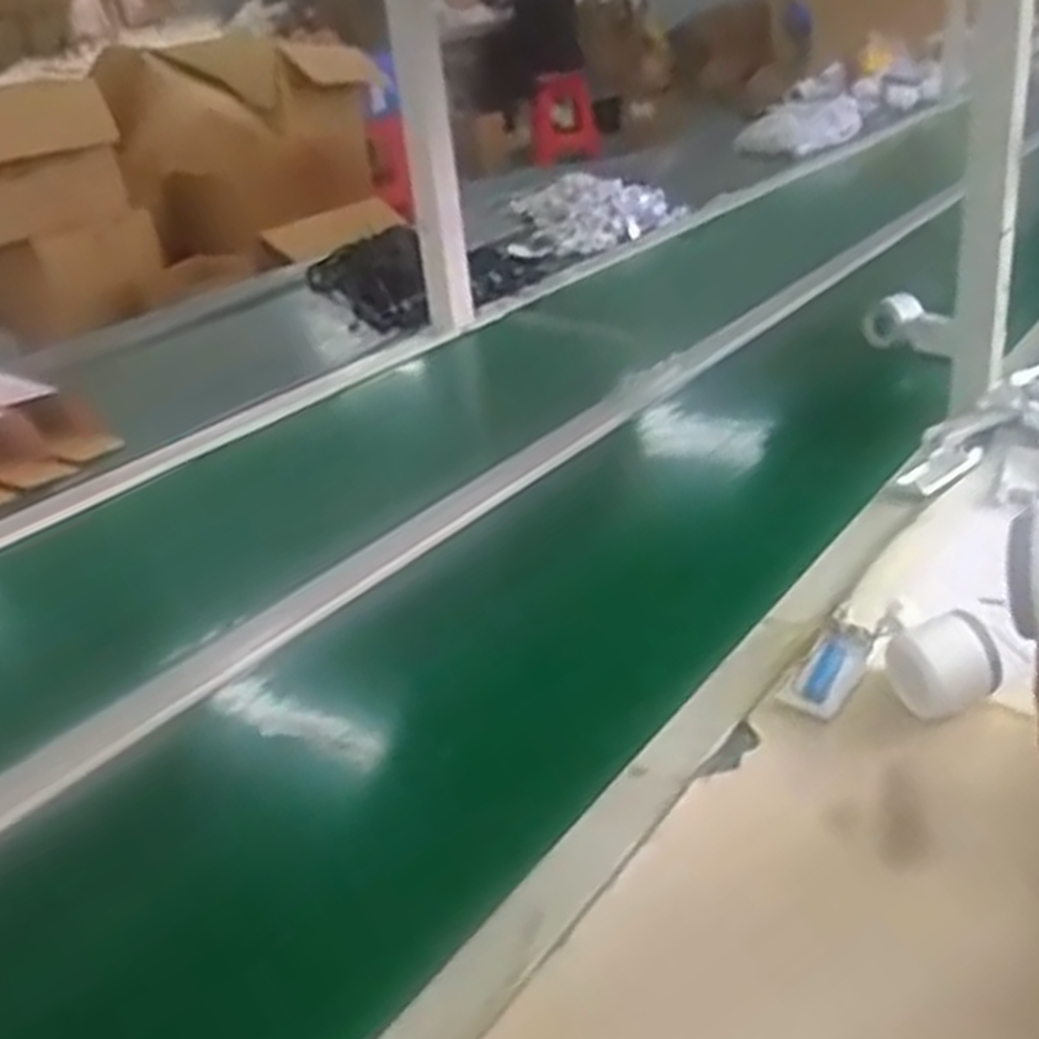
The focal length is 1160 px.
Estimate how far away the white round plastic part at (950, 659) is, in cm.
71.9
